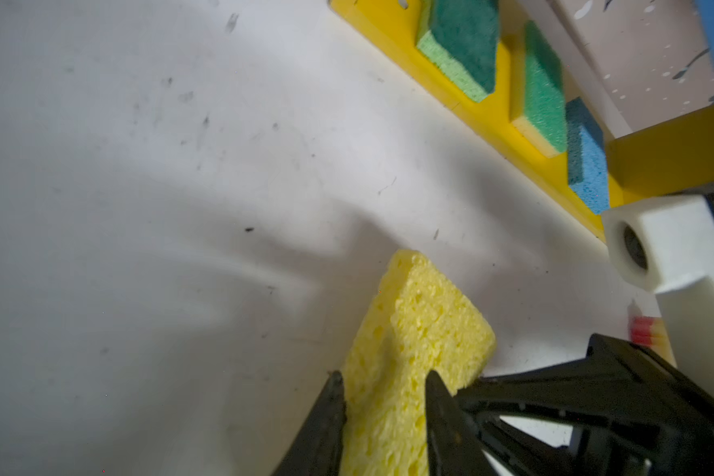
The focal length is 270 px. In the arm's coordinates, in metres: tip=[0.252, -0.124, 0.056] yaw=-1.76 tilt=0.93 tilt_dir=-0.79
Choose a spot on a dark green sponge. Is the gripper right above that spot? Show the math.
Dark green sponge: pixel (462, 37)
Where the gripper would land: (372, 378)
Offset right in the picture ≈ 0.078 m
Offset up in the picture ≈ 0.195 m
Picture right, in the arm's axes = (cos(yaw), sin(yaw)) = (cos(-1.76), sin(-1.76)) = (-0.188, -0.982)
Picture up, in the arm's axes = (-sin(yaw), cos(yaw)) = (0.982, -0.188)
Move = offset right × picture right + offset up × picture up = 0.078 × (-0.188, -0.982) + 0.195 × (0.982, -0.188) = (0.177, -0.113) m
Target = tip + move = (0.252, -0.124) + (0.177, -0.113) = (0.429, -0.237) m
Distance to move = √(0.177² + (-0.113)²) = 0.210 m
Lined up (within 0.02 m)? 0.210 ≥ 0.02, so no
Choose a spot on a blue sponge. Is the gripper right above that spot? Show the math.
Blue sponge: pixel (586, 155)
Where the gripper would land: (372, 378)
Offset right in the picture ≈ 0.304 m
Offset up in the picture ≈ 0.179 m
Picture right, in the arm's axes = (cos(yaw), sin(yaw)) = (cos(-1.76), sin(-1.76)) = (-0.188, -0.982)
Picture up, in the arm's axes = (-sin(yaw), cos(yaw)) = (0.982, -0.188)
Move = offset right × picture right + offset up × picture up = 0.304 × (-0.188, -0.982) + 0.179 × (0.982, -0.188) = (0.119, -0.332) m
Target = tip + move = (0.252, -0.124) + (0.119, -0.332) = (0.371, -0.456) m
Distance to move = √(0.119² + (-0.332)²) = 0.353 m
Lined up (within 0.02 m)? 0.353 ≥ 0.02, so no
